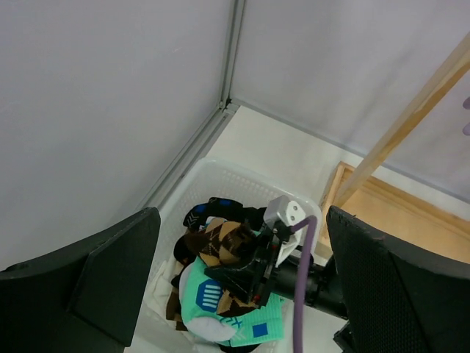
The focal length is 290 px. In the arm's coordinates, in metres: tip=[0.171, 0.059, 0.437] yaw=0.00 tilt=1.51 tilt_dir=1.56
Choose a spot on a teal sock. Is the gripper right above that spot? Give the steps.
Teal sock: at (220, 332)
Going straight down, the gripper lands at: (201, 326)
Offset right in the image ≈ 0.028 m
Offset up in the image ≈ -0.008 m
Image right, in the arm's axes = (cos(yaw), sin(yaw)) = (cos(0.00), sin(0.00)) = (1.000, 0.000)
Image up, in the arm's axes = (-sin(yaw), cos(yaw)) = (0.000, 1.000)
Move = offset right × image right + offset up × image up = 0.028 × (1.000, 0.000) + (-0.008) × (0.000, 1.000) = (0.028, -0.008) m
Goal = tip + move = (0.171, 0.059) + (0.028, -0.008) = (0.199, 0.051) m
Length of the move = √(0.028² + (-0.008)²) = 0.029 m
Lined up (within 0.02 m)? 0.029 ≥ 0.02, so no
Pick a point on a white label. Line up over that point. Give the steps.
White label: at (209, 294)
Going straight down, the gripper lands at: (201, 326)
Offset right in the image ≈ 0.007 m
Offset up in the image ≈ 0.041 m
Image right, in the arm's axes = (cos(yaw), sin(yaw)) = (cos(0.00), sin(0.00)) = (1.000, 0.000)
Image up, in the arm's axes = (-sin(yaw), cos(yaw)) = (0.000, 1.000)
Move = offset right × image right + offset up × image up = 0.007 × (1.000, 0.000) + 0.041 × (0.000, 1.000) = (0.007, 0.041) m
Goal = tip + move = (0.171, 0.059) + (0.007, 0.041) = (0.178, 0.100) m
Length of the move = √(0.007² + 0.041²) = 0.042 m
Already lined up (within 0.02 m)? 0.042 ≥ 0.02, so no
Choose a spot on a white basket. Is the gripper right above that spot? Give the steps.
White basket: at (220, 173)
Going straight down, the gripper lands at: (201, 326)
Offset right in the image ≈ 0.014 m
Offset up in the image ≈ 0.285 m
Image right, in the arm's axes = (cos(yaw), sin(yaw)) = (cos(0.00), sin(0.00)) = (1.000, 0.000)
Image up, in the arm's axes = (-sin(yaw), cos(yaw)) = (0.000, 1.000)
Move = offset right × image right + offset up × image up = 0.014 × (1.000, 0.000) + 0.285 × (0.000, 1.000) = (0.014, 0.285) m
Goal = tip + move = (0.171, 0.059) + (0.014, 0.285) = (0.185, 0.344) m
Length of the move = √(0.014² + 0.285²) = 0.285 m
Lined up (within 0.02 m)? 0.285 ≥ 0.02, so no
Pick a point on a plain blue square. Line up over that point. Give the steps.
Plain blue square: at (258, 331)
Going straight down, the gripper lands at: (201, 326)
Offset right in the image ≈ 0.082 m
Offset up in the image ≈ -0.006 m
Image right, in the arm's axes = (cos(yaw), sin(yaw)) = (cos(0.00), sin(0.00)) = (1.000, 0.000)
Image up, in the arm's axes = (-sin(yaw), cos(yaw)) = (0.000, 1.000)
Move = offset right × image right + offset up × image up = 0.082 × (1.000, 0.000) + (-0.006) × (0.000, 1.000) = (0.082, -0.006) m
Goal = tip + move = (0.171, 0.059) + (0.082, -0.006) = (0.253, 0.053) m
Length of the move = √(0.082² + (-0.006)²) = 0.082 m
Already lined up (within 0.02 m)? 0.082 ≥ 0.02, so no
